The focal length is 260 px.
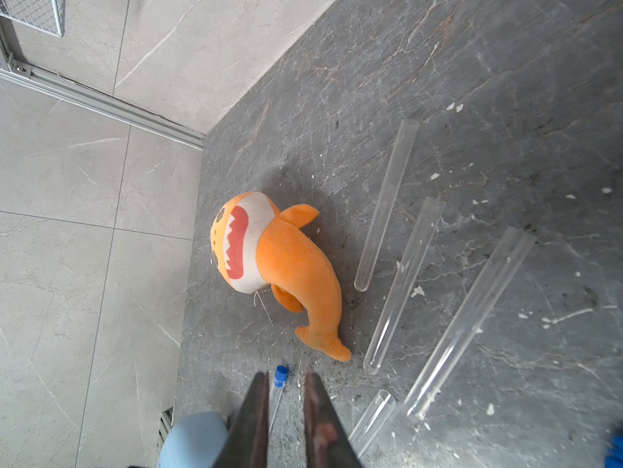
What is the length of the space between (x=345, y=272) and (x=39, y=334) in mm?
672

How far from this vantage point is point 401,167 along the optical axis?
0.808ft

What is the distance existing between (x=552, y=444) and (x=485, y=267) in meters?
0.09

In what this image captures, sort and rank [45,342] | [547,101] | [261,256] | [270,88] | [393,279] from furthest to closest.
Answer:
[45,342] > [270,88] > [261,256] > [393,279] > [547,101]

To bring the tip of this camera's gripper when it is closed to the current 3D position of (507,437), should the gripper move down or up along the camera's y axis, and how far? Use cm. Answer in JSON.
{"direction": "down", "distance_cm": 6.5}

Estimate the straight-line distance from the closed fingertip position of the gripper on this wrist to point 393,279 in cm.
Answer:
16.1

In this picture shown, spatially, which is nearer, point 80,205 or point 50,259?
point 50,259

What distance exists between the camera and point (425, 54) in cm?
24.4

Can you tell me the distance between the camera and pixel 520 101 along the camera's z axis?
188 mm

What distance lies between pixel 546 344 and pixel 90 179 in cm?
80.6

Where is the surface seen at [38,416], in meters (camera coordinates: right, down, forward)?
(-0.569, 0.356, 0.496)

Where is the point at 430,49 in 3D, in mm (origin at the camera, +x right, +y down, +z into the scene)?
(104, -151, 240)

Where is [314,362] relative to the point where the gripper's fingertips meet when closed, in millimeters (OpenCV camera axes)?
(9, 85, 202)

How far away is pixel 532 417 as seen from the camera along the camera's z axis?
16.4cm

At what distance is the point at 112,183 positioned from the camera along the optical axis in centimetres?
61.0

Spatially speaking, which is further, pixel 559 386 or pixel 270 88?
pixel 270 88

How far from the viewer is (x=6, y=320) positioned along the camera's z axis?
475 mm

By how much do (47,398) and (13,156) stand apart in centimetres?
48.4

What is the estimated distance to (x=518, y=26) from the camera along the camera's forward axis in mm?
195

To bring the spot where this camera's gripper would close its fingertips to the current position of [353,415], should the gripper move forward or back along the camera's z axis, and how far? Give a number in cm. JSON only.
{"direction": "back", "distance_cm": 2.3}

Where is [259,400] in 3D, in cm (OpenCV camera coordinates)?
(-1.6, 4.6, 7.7)

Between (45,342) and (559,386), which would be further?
(45,342)

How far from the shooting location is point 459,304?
19.9 cm

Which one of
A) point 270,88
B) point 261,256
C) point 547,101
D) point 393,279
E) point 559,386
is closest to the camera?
point 559,386

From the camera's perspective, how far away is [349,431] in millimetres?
67

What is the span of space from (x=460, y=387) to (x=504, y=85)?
0.654 ft

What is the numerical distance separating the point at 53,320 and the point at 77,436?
0.24 meters
